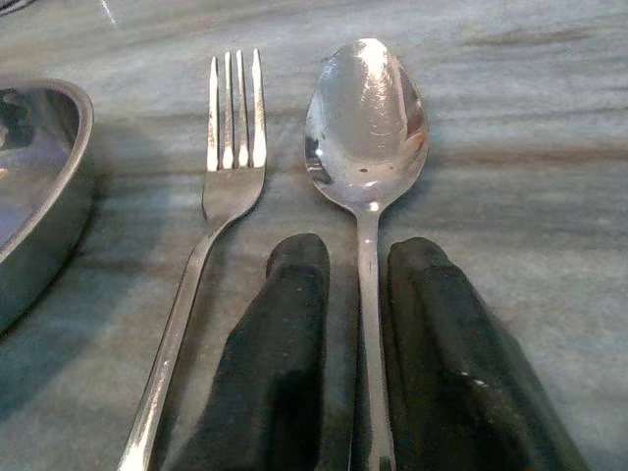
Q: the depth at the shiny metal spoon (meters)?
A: About 0.132 m from the camera.
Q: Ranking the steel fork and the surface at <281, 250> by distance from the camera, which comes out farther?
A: The steel fork is the more distant one.
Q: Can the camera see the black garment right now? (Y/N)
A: N
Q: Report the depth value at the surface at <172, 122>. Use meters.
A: 0.170 m or so.
